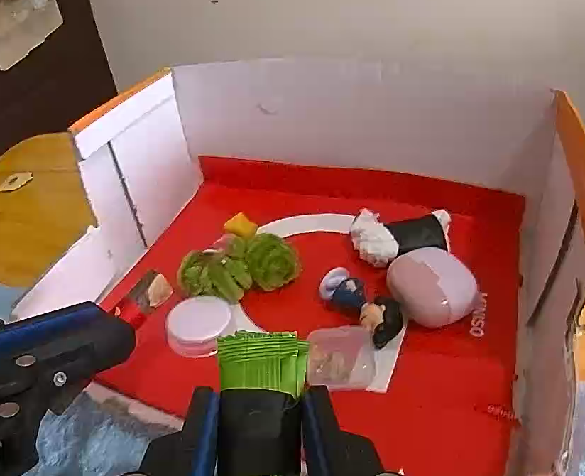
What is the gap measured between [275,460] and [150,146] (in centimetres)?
25.7

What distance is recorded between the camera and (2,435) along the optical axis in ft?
0.267

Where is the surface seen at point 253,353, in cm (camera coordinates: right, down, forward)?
(-1.1, 3.3, 12.3)

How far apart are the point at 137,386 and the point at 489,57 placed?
4.149ft

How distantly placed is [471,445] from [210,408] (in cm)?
12.9

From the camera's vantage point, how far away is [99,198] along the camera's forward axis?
268 mm

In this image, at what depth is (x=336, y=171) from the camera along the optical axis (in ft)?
1.038

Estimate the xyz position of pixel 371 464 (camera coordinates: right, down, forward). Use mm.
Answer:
(17, 47, 82)

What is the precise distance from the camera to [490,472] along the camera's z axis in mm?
153

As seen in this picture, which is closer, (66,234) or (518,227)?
(518,227)

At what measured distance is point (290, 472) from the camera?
0.343 feet

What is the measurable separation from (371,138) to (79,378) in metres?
0.237

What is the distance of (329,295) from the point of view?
248 mm

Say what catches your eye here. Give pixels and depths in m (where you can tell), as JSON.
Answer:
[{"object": "green snack packet", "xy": [261, 361], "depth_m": 0.121}, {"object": "clear plastic case", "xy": [343, 365]}]

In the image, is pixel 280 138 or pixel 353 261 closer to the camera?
pixel 353 261

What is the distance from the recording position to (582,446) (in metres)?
0.159

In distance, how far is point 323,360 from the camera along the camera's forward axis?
204 millimetres

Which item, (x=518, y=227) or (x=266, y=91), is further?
(x=266, y=91)
